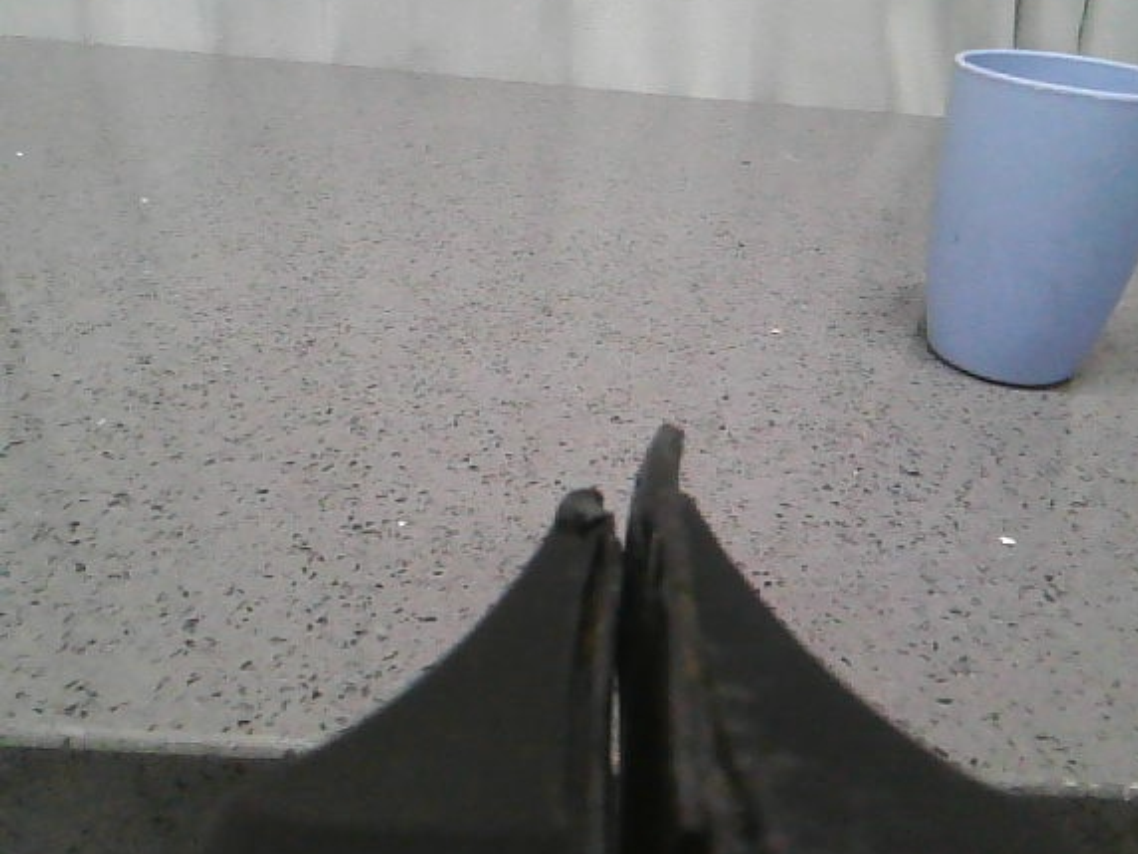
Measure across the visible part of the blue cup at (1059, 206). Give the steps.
True size ≈ 12.2 cm
Edge pixels: (1029, 387), (1084, 57)
Size in pixels = sqrt((1084 - 1029)^2 + (387 - 57)^2) = 335 px
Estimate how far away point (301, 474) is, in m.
0.265
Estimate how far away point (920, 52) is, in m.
0.762
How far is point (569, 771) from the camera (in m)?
0.063
